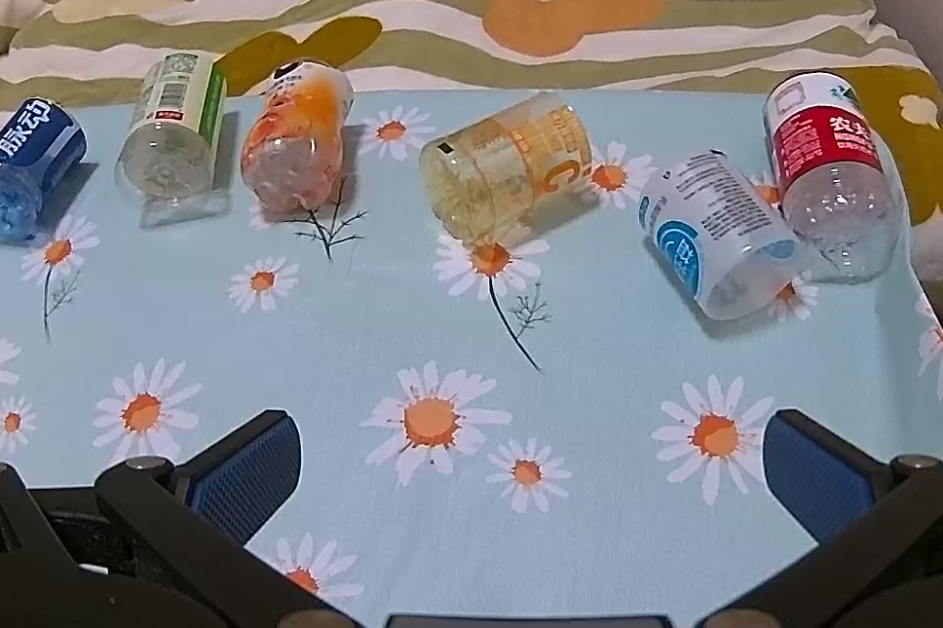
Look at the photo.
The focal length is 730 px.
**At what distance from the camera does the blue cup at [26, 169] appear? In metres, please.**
Approximately 0.390 m.

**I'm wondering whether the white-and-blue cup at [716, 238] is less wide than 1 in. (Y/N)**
N

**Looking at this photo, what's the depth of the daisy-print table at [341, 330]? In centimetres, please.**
Somewhere near 36.9 cm.

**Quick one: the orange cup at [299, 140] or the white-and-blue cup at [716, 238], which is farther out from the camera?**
The orange cup sits farther back.

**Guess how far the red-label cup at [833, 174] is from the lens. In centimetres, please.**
The camera is 36.4 cm from the red-label cup at [833, 174].

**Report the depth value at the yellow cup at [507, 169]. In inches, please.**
Roughly 14.8 in.

